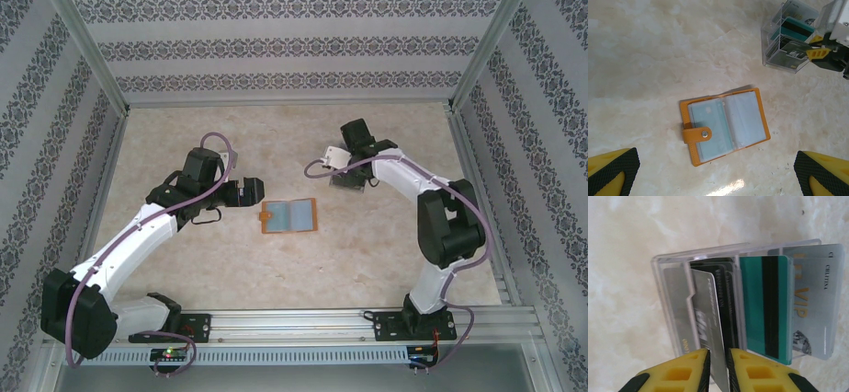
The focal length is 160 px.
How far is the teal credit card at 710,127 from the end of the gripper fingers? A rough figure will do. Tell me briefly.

Measured at the fingertips, my distance to the teal credit card at 710,127 is 7 inches.

